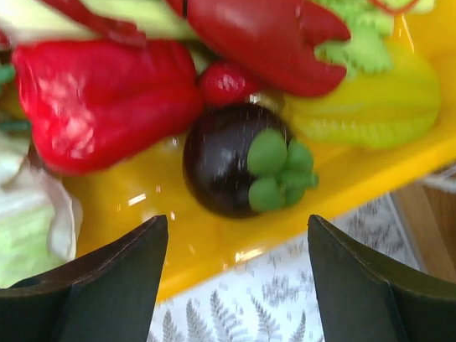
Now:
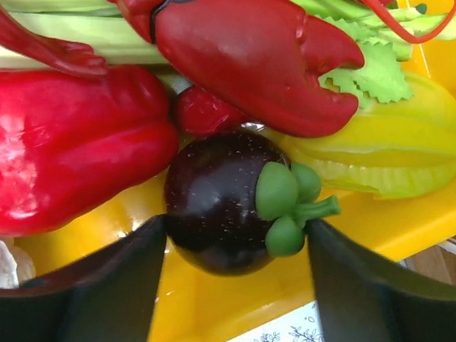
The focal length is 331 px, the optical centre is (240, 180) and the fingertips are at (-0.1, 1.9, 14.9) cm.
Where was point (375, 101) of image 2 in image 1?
[361, 70]
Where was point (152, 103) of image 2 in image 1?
[182, 71]
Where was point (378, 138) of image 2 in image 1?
[365, 98]
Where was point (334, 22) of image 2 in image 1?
[325, 5]
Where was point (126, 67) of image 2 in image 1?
[163, 41]
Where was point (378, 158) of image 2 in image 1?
[366, 115]
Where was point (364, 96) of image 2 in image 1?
[352, 66]
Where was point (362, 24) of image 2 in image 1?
[351, 6]
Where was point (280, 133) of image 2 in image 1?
[282, 99]
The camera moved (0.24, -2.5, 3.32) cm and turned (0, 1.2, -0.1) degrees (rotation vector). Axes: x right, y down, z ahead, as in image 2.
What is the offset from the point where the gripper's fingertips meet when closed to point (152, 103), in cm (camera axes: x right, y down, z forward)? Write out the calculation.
Match in image 1: (182, 71)
Lens distortion: small
Without the rotation = (182, 71) rotated by (0, -1.2, 0.1) degrees = (175, 70)
Parallax in y = 70 − 103 = -33 px
Pixels from centre = 70 − 180 = -110 px
Depth = (focal length × move down − pixels from centre × move ahead) ÷ parallax = (331 × (-2.5) − (-110) × 3.32) ÷ (-33) = (-827.5 − (-365.2)) ÷ (-33) = -462.3 ÷ (-33) = 14.0 cm
Right of the camera = (x − centre x) × depth ÷ focal length = (152 − 240) × 14.0 ÷ 331 = -3.7 cm
Down from the camera = (y − centre y) × depth ÷ focal length = (103 − 180) × 14.0 ÷ 331 = -3.3 cm
From the fingertips = (right, down, depth) − fingertips = (-3.7, -3.3, 14.0) − (-0.1, 1.9, 14.9) = (-3.6, -5.2, -0.9) cm
Is that point where the fingertips would close? no
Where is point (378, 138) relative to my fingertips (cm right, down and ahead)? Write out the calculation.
Match in image 1: (365, 98)
Lens distortion: small
Without the rotation = (365, 98) rotated by (0, -1.2, 0.1) degrees = (357, 99)
Parallax in y = 99 − 138 = -39 px
Pixels from centre = 99 − 180 = -81 px
Depth = (focal length × move down − pixels from centre × move ahead) ÷ parallax = (331 × (-2.5) − (-81) × 3.32) ÷ (-39) = (-827.5 − (-268.92)) ÷ (-39) = -558.58 ÷ (-39) = 14.3 cm
Right of the camera = (x − centre x) × depth ÷ focal length = (378 − 240) × 14.3 ÷ 331 = 6.0 cm
Down from the camera = (y − centre y) × depth ÷ focal length = (138 − 180) × 14.3 ÷ 331 = -1.8 cm
From the fingertips = (right, down, depth) − fingertips = (6.0, -1.8, 14.3) − (-0.1, 1.9, 14.9) = (6.1, -3.7, -0.6) cm
Is that point where the fingertips would close? no
